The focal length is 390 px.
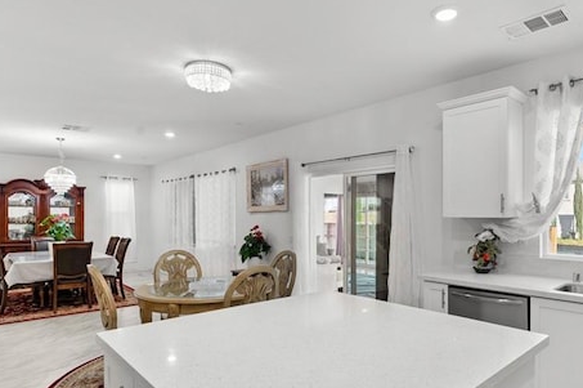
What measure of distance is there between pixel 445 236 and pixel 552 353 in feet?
4.56

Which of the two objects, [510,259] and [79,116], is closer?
[510,259]

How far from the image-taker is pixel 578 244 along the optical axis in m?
2.74

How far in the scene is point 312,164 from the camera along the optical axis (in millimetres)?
4956

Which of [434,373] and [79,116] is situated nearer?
[434,373]

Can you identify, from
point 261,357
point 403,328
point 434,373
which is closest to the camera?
point 434,373

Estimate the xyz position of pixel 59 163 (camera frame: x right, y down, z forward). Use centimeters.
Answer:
(-471, -60, 865)

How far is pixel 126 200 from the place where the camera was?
9.24 m

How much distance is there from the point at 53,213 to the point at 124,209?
1300 millimetres

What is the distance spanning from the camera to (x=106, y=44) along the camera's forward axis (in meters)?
3.01

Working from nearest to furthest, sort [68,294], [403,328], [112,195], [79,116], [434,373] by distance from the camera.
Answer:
1. [434,373]
2. [403,328]
3. [79,116]
4. [68,294]
5. [112,195]

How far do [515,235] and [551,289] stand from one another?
0.64 metres

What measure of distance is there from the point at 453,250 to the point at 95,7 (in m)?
3.20

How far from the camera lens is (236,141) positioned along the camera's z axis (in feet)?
21.0

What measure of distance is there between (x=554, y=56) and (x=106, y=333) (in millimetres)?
3413

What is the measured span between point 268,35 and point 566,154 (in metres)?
2.30

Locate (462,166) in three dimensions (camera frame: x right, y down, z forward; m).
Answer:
(1.40, -0.22, 3.06)

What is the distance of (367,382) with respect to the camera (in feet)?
3.33

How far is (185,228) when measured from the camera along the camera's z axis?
7.64 metres

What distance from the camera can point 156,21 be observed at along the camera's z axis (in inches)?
104

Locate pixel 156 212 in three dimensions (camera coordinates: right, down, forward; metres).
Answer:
(-3.08, 0.45, 9.41)

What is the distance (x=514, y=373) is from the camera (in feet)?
3.98

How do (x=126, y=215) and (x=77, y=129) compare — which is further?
(x=126, y=215)
